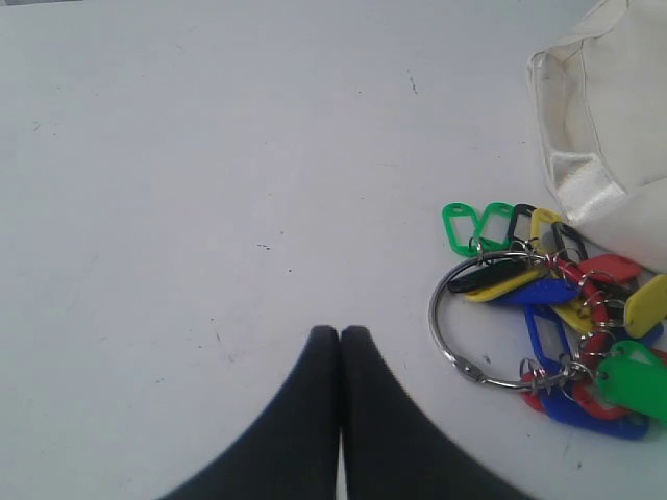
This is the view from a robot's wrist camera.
**Can you tell how far the spot at (168, 322) is from the camera? No need to be exact. Don't use digits.**
twenty-nine centimetres

**Less than 61 centimetres between the lens and the spot at (249, 272)? True or false?**
true

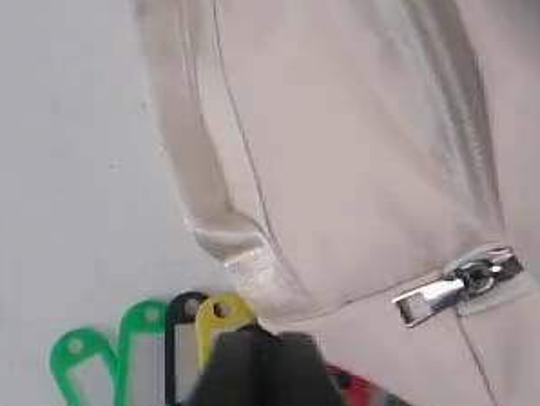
**Can you tell how far the spot at (269, 203) is from the camera? No need to be exact. Don't use digits.**
thirty-one centimetres

**Less than 90 centimetres between the lens and the spot at (116, 28)? True or false?**
true

